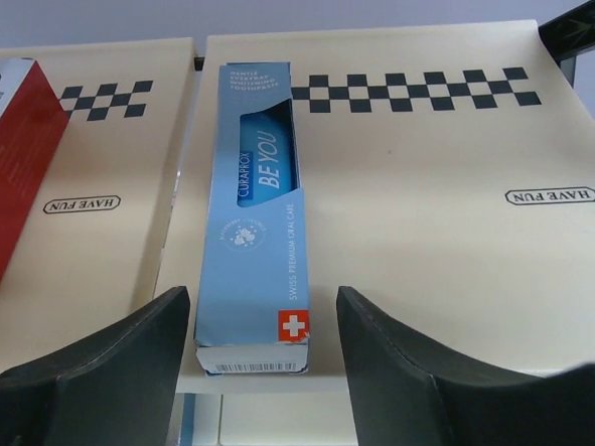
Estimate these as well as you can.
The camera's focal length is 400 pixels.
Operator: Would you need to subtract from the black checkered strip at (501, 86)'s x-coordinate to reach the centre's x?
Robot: yes
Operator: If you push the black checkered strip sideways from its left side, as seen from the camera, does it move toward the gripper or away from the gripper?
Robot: away from the gripper
